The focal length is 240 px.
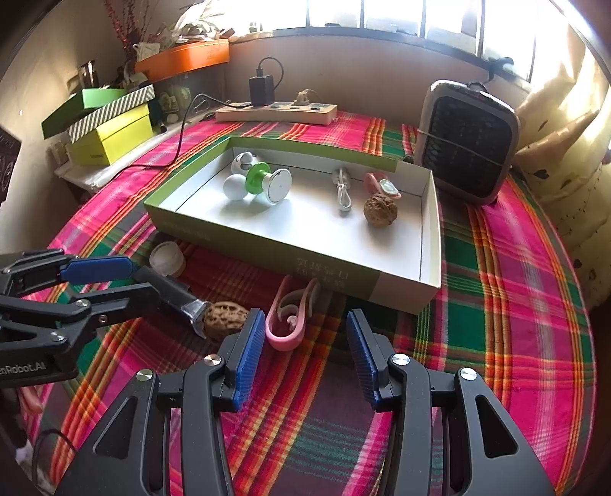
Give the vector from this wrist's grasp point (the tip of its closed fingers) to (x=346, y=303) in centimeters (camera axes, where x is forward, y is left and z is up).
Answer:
(2.2, -2.7, 0.5)

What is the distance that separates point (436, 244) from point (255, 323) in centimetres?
12.5

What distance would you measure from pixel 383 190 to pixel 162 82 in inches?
25.51

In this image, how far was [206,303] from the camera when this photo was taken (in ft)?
0.407

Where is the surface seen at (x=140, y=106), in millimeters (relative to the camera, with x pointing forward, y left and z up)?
(353, 368, 337)

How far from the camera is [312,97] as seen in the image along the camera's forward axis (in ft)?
1.448

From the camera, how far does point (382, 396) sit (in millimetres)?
64

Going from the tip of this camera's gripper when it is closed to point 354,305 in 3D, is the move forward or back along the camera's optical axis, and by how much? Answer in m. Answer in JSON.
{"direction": "forward", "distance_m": 0.020}

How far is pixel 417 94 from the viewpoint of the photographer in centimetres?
38.9

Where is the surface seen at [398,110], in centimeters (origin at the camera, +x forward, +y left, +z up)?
(43.6, -21.9, 33.5)

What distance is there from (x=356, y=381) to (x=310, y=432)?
0.040 meters

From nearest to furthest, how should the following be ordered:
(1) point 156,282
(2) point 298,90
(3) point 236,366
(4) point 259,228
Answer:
(3) point 236,366 < (1) point 156,282 < (4) point 259,228 < (2) point 298,90

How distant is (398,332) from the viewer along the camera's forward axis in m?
0.135

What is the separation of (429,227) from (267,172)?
159 millimetres

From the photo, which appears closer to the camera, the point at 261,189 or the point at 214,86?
the point at 261,189

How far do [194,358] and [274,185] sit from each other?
152 mm

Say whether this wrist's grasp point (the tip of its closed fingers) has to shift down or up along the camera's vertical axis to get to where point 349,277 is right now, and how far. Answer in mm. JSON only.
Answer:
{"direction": "up", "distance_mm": 24}

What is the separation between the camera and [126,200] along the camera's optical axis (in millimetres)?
243

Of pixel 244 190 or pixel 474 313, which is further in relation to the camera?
pixel 244 190

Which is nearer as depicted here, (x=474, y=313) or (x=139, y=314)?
(x=139, y=314)

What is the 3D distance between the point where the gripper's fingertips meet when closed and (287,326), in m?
0.016

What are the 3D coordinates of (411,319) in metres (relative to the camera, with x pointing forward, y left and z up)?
(0.141, -0.072, -0.043)

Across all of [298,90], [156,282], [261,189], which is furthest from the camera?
[298,90]

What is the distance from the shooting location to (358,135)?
1.141 feet

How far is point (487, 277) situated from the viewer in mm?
159

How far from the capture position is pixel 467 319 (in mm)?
137

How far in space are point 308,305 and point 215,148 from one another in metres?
0.210
